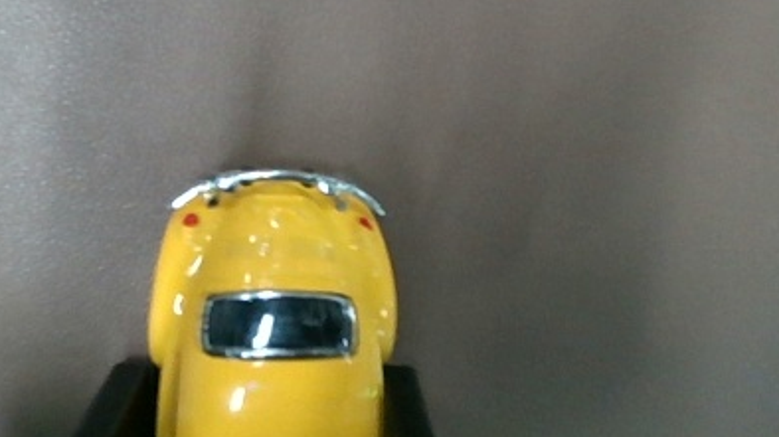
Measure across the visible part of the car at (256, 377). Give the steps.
Physical size ≈ 3.8 cm
Edge pixels: (161, 375), (383, 380)
Size in the image = √((383 - 161)² + (380 - 375)²) = 222 px
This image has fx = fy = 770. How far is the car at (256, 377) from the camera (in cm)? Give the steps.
Depth = focal length × physical size / size in the image = 770 × 3.8 / 222 = 13.2 cm
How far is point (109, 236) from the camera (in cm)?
15.5
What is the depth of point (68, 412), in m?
0.156
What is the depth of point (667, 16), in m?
0.164
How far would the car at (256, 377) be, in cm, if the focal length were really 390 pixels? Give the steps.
Depth = focal length × physical size / size in the image = 390 × 3.8 / 222 = 6.7 cm
